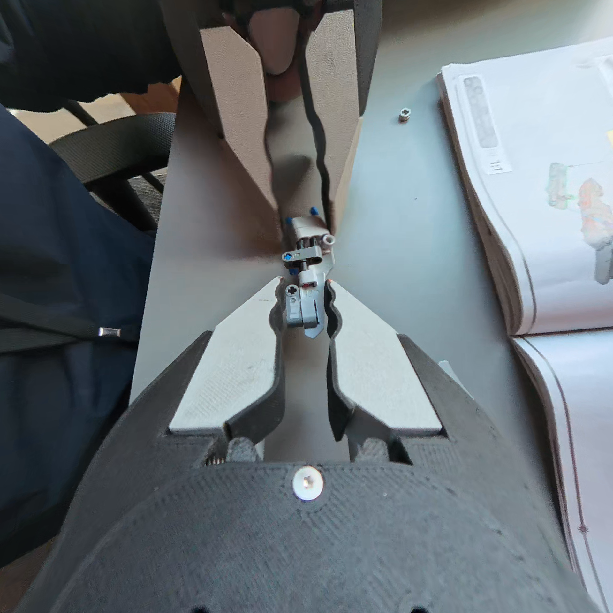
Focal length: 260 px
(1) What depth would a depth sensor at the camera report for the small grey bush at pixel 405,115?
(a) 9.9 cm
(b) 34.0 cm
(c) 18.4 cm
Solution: (c) 18.4 cm
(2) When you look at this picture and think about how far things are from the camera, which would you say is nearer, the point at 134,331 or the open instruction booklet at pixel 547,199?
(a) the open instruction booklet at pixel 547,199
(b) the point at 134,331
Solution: (a) the open instruction booklet at pixel 547,199
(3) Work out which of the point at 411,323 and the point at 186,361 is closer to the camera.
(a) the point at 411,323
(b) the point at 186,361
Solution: (b) the point at 186,361
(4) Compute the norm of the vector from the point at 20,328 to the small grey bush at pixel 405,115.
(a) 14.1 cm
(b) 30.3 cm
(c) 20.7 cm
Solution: (b) 30.3 cm
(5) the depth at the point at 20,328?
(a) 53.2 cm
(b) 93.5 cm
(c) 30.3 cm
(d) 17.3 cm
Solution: (d) 17.3 cm
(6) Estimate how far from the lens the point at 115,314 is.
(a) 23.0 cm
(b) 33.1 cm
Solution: (a) 23.0 cm
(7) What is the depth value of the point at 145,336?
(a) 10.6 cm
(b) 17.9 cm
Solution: (b) 17.9 cm
